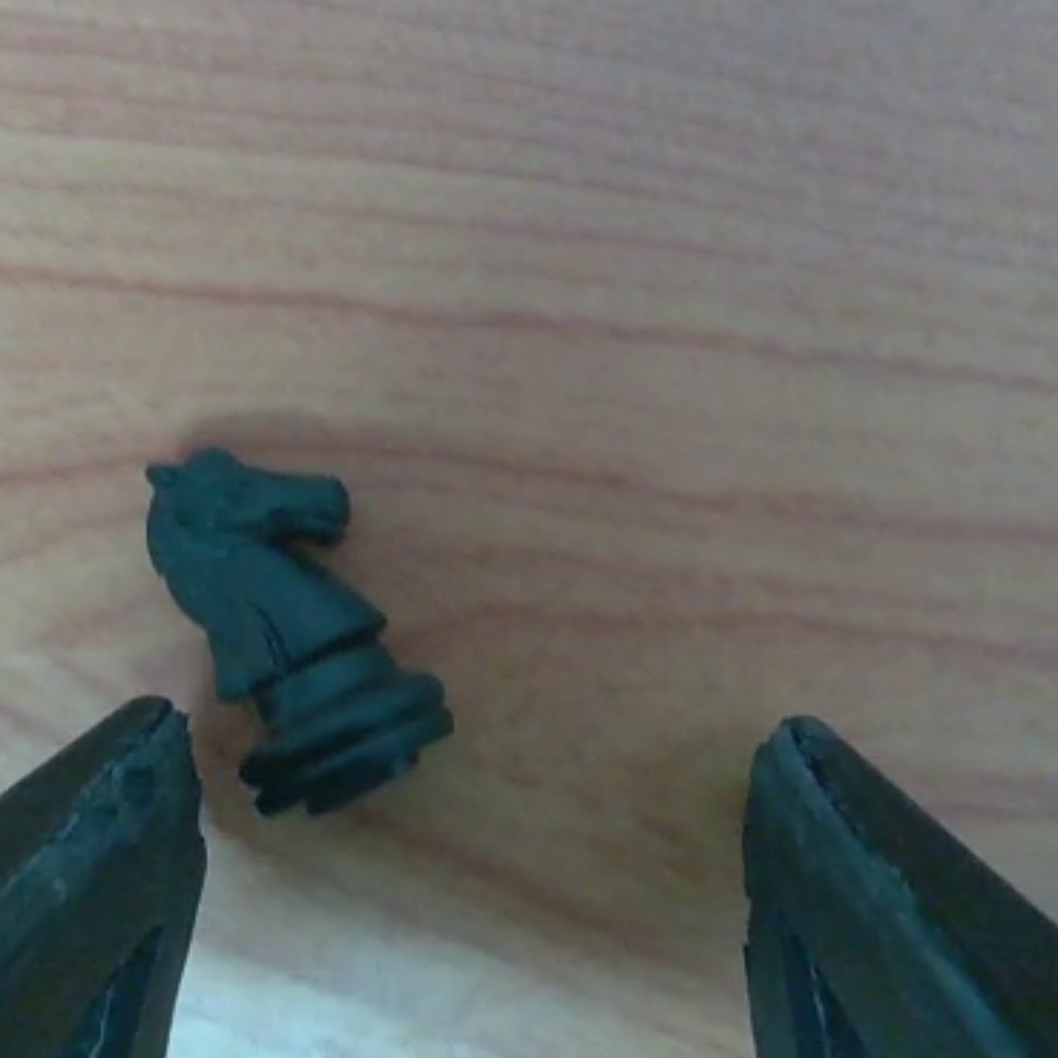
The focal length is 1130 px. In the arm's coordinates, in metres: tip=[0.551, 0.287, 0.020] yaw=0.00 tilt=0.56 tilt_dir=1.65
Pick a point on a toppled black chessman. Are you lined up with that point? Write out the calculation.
Toppled black chessman: pixel (291, 633)
Going straight down, the gripper lands at: (486, 744)
Offset right in the picture ≈ -0.015 m
Offset up in the picture ≈ 0.011 m
Picture right, in the arm's axes = (cos(yaw), sin(yaw)) = (cos(0.00), sin(0.00)) = (1.000, 0.000)
Picture up, in the arm's axes = (-sin(yaw), cos(yaw)) = (0.000, 1.000)
Move = offset right × picture right + offset up × picture up = -0.015 × (1.000, 0.000) + 0.011 × (0.000, 1.000) = (-0.015, 0.011) m
Target = tip + move = (0.551, 0.287) + (-0.015, 0.011) = (0.536, 0.298) m
Distance to move = √((-0.015)² + 0.011²) = 0.019 m
Lined up (within 0.02 m)? 0.019 < 0.02, so yes
